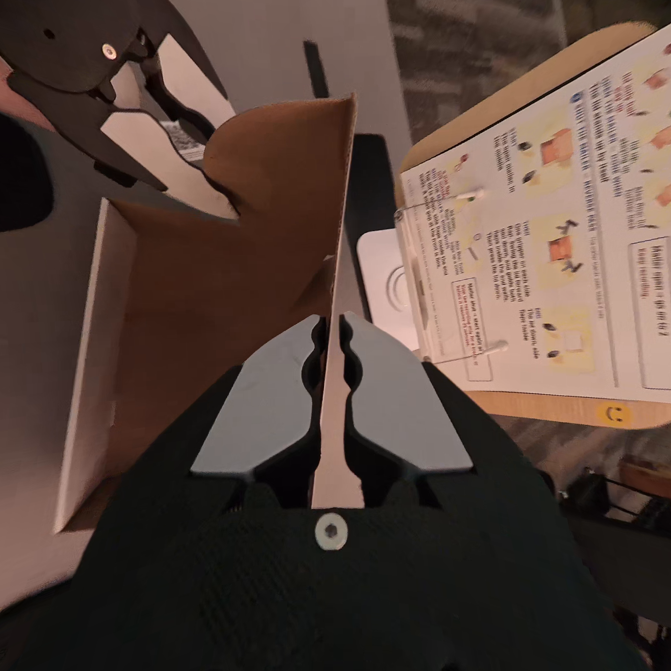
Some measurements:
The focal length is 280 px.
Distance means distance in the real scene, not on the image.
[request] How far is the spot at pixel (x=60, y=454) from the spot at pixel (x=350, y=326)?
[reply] Roughly 42 centimeters.
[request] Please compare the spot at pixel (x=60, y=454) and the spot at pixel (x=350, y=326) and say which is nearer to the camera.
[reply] The spot at pixel (x=350, y=326).
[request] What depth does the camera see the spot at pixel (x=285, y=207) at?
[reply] Roughly 20 centimeters.
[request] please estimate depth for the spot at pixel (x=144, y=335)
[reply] Roughly 35 centimeters.
